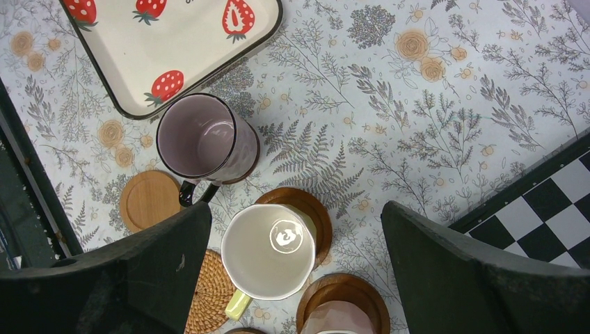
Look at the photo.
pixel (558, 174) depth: 32.9 centimetres
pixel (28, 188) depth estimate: 43.2 centimetres
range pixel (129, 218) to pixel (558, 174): 52.3 centimetres
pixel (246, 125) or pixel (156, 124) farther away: pixel (156, 124)
